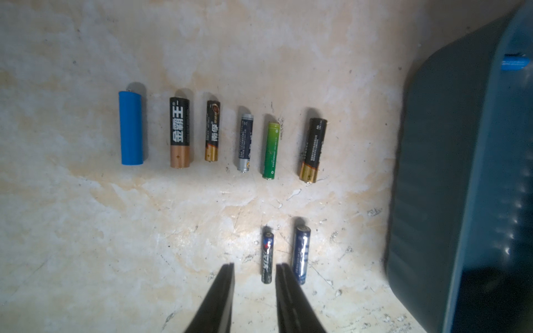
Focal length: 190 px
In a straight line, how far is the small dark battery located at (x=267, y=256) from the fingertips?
Approximately 7 cm.
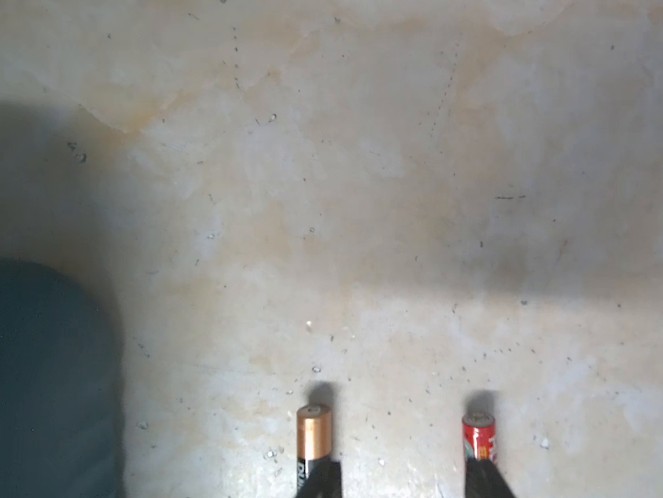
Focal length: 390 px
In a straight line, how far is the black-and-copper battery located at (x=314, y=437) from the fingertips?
Approximately 7 cm.
